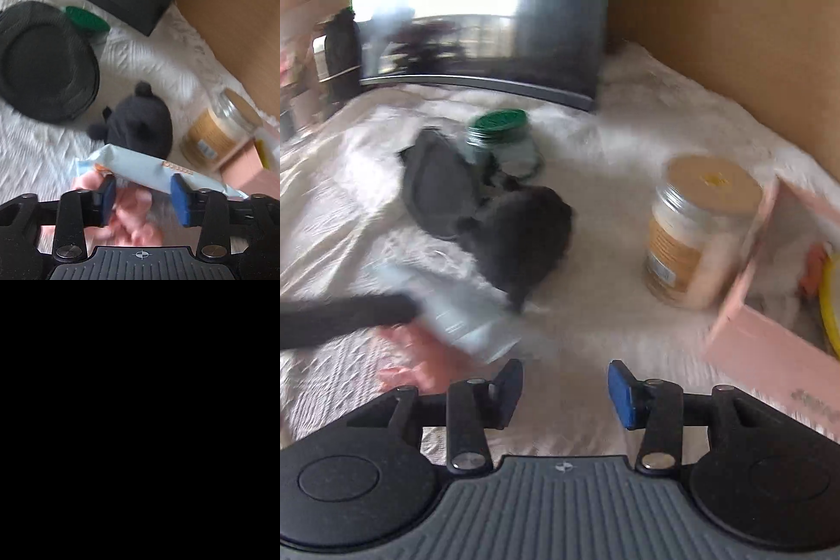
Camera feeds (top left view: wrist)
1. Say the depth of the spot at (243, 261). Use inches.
approximately 2.2 in
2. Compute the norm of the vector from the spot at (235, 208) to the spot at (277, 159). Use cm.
approximately 50.0 cm
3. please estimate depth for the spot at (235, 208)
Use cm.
approximately 8.9 cm
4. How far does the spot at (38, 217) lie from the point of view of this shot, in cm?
approximately 8.4 cm
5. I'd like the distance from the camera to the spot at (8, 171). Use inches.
approximately 7.0 in
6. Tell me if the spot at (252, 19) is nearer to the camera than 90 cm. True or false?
true
